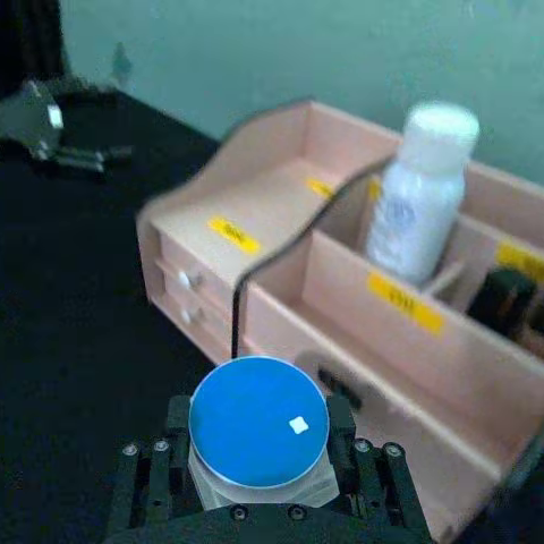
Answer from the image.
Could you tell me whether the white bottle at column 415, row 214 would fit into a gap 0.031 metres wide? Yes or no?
No.
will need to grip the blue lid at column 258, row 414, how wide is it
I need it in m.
0.046
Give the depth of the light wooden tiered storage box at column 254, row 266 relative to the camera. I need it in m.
0.280
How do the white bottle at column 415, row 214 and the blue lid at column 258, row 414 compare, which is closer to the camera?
blue lid
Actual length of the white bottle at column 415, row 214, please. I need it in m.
0.098
